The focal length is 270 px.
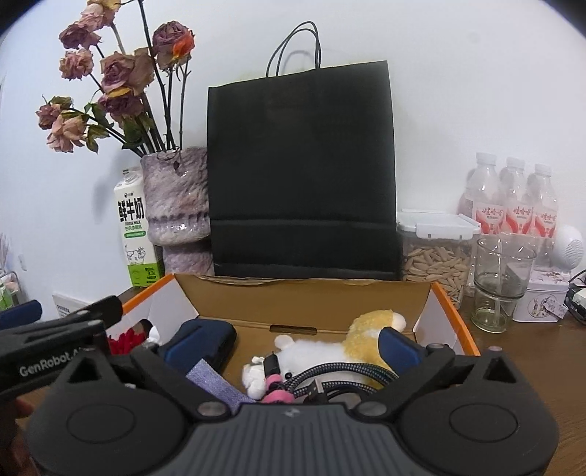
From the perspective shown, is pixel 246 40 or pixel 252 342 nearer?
pixel 252 342

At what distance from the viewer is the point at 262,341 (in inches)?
12.20

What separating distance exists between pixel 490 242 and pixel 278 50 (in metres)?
0.43

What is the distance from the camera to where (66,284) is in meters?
0.76

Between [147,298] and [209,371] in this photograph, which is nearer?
[209,371]

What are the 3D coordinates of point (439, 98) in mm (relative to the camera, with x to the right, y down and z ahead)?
(229, -260, 324)

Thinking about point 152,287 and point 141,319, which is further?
point 152,287

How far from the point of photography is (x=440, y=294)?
0.24 meters

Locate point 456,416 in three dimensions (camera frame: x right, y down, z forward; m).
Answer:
(0.037, 0.035, 0.047)

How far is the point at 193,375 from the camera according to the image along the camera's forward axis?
211 millimetres

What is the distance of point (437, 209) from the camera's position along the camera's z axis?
39.0 centimetres

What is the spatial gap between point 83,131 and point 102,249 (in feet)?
1.36

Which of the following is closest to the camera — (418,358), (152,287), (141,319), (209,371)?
(418,358)

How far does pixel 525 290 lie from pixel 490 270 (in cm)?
6.1

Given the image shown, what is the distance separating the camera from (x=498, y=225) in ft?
1.03

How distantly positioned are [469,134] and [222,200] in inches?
15.56

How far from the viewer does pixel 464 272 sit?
30.8 centimetres

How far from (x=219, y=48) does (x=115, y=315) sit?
0.48 metres

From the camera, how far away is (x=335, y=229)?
1.092ft

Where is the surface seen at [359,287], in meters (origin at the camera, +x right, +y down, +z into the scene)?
(0.071, 0.025, 0.289)

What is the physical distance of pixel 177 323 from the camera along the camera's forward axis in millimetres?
312

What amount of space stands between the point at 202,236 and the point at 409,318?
30.9 cm

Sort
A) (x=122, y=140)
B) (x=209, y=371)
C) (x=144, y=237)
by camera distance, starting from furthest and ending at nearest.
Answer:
(x=144, y=237) > (x=122, y=140) > (x=209, y=371)
